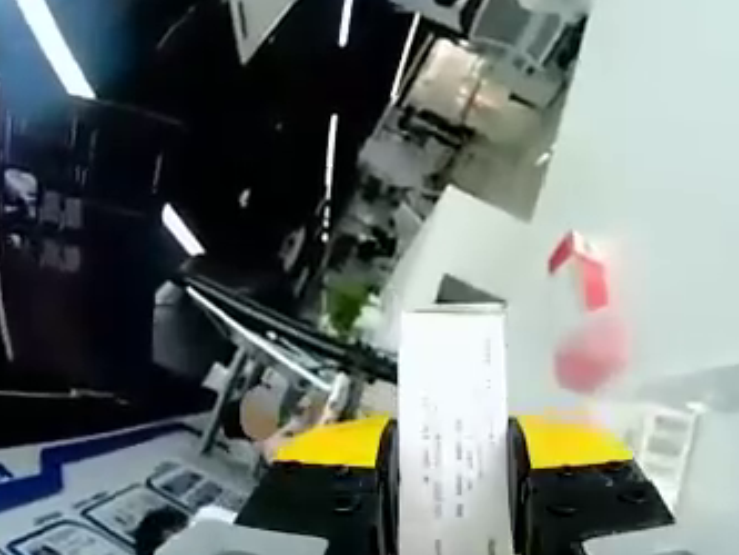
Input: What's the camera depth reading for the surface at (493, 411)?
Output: 107 millimetres
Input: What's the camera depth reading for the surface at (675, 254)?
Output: 251 millimetres
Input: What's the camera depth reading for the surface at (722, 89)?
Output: 239 millimetres
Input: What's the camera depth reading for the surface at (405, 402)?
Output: 112 millimetres
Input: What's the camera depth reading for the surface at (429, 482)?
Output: 103 millimetres
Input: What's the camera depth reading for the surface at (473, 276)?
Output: 2066 millimetres
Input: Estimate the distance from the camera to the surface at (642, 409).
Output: 229 millimetres
